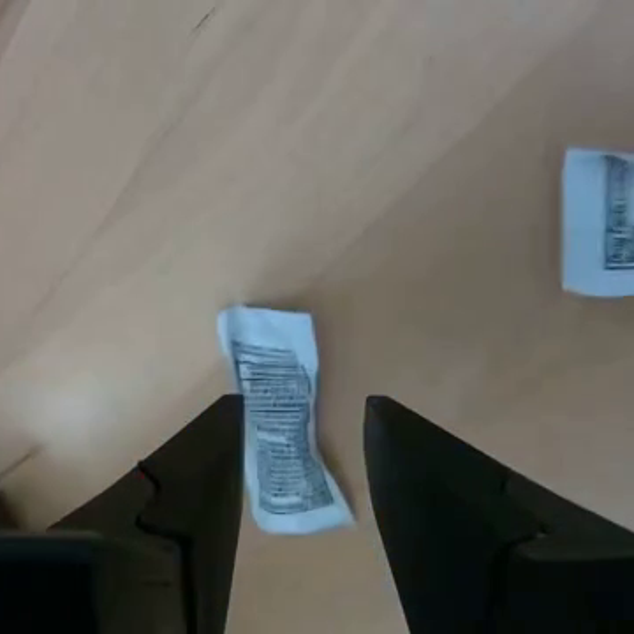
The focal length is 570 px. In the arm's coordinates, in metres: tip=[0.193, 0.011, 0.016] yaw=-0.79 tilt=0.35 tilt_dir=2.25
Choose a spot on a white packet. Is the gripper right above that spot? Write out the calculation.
White packet: at (296, 502)
Going straight down, the gripper lands at: (324, 356)
Gap right in the image ≈ -0.006 m
Gap up in the image ≈ -0.045 m
Image right, in the arm's axes = (cos(yaw), sin(yaw)) = (cos(-0.79), sin(-0.79)) = (0.704, -0.710)
Image up, in the arm's axes = (-sin(yaw), cos(yaw)) = (0.710, 0.704)
Move = gap right * image right + gap up * image up = -0.006 * (0.704, -0.710) + (-0.045) * (0.710, 0.704) = (-0.036, -0.027) m
Goal = tip + move = (0.193, 0.011) + (-0.036, -0.027) = (0.157, -0.016) m
Length of the move = sqrt((-0.036)^2 + (-0.027)^2) = 0.045 m
Lined up (within 0.02 m)? 0.045 >= 0.02, so no
